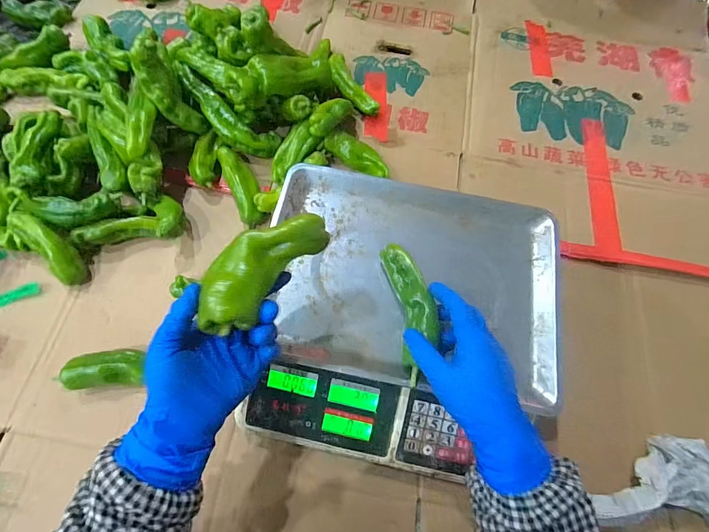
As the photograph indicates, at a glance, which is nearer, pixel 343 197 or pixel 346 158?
pixel 343 197

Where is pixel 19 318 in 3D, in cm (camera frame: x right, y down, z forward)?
(-44.8, 7.0, 47.8)

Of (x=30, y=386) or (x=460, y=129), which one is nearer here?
(x=30, y=386)

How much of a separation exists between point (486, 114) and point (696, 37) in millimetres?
508

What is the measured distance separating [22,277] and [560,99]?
3.027 ft

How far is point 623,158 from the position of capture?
64.2cm

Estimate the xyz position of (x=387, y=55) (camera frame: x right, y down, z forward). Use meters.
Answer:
(0.061, -0.395, 0.698)

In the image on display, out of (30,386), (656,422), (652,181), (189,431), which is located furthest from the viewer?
(652,181)

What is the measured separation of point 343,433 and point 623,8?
98.7 centimetres

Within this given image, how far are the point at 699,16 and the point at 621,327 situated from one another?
0.715m

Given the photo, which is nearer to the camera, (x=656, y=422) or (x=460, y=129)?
(x=656, y=422)

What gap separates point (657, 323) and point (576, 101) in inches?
16.11

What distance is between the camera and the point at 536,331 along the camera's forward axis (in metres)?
0.414

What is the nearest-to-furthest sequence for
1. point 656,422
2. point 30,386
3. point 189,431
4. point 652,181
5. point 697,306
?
1. point 189,431
2. point 30,386
3. point 656,422
4. point 697,306
5. point 652,181

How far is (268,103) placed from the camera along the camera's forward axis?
0.585m

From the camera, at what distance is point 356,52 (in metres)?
0.704

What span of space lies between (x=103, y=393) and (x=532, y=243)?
0.561 m

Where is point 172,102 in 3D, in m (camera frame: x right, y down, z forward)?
(-0.262, -0.235, 0.522)

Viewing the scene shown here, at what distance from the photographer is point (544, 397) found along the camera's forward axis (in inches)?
14.99

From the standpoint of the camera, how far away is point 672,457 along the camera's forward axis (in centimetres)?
44.5

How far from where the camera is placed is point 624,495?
402 mm

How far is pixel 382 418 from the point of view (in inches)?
16.22

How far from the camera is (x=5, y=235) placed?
488 mm
